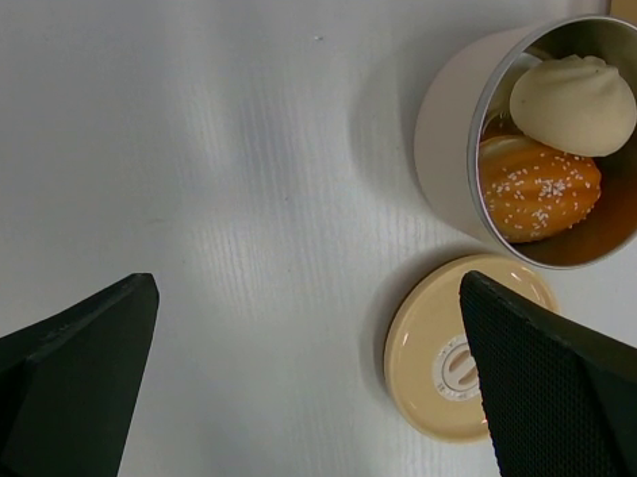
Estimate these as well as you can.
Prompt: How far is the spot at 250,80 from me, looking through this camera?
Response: 24.6 cm.

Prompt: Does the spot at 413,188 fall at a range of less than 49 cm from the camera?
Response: Yes.

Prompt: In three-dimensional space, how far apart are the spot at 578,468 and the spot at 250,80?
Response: 20.8 cm.

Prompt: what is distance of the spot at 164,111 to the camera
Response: 23.8 cm.

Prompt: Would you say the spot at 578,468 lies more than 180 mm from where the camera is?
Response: No.

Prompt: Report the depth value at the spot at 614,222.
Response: 27.0 cm.

